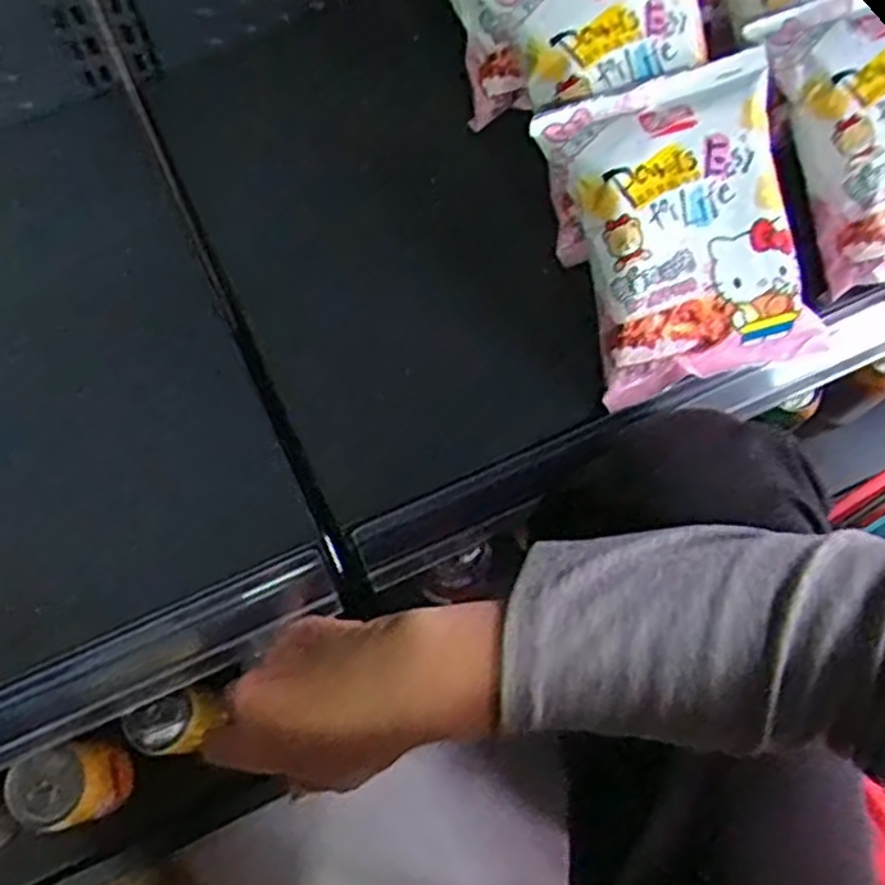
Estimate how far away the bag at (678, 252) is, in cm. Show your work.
Endpoints: (643, 83), (729, 371)
Physical size ≈ 17.7 cm
Size in pixels = √((729 − 643)² + (371 − 83)²) = 301 px
Focal length ≈ 900 px
Depth = focal length × physical size / size in pixels = 900 × 17.7 / 301 = 52.9 cm
